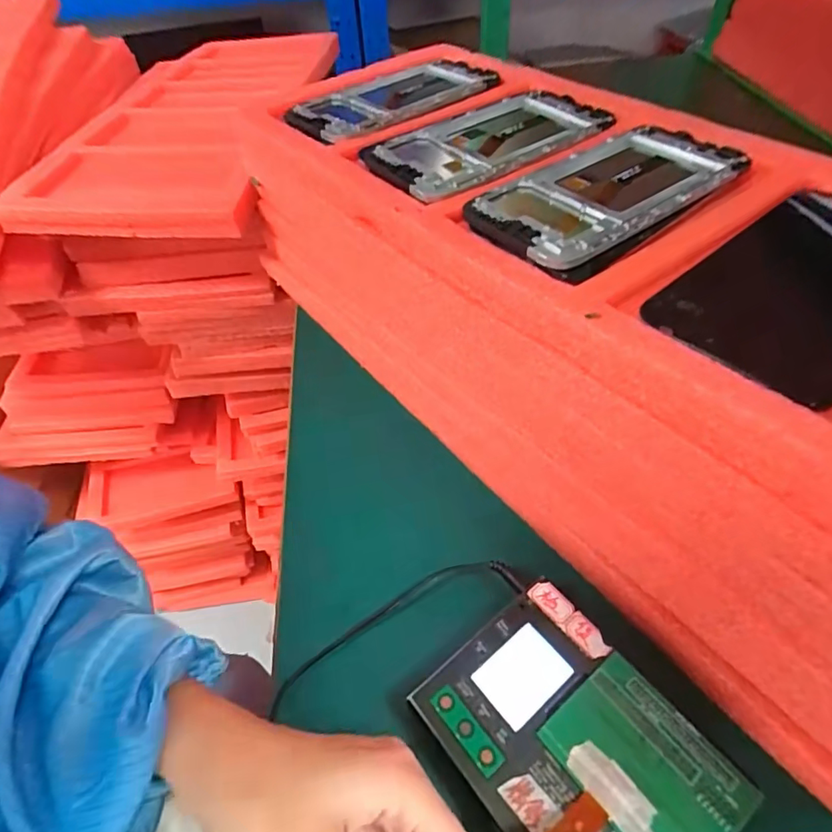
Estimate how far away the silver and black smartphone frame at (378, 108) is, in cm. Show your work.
Endpoints: (298, 131), (480, 68)
Actual span ~ 14.4 cm
Apparent span = sqrt((480 - 298)**2 + (131 - 68)**2) = 193 px
Focal length ~ 510 px
Depth = focal length * actual span / apparent span = 510 * 14.4 / 193 = 38.1 cm
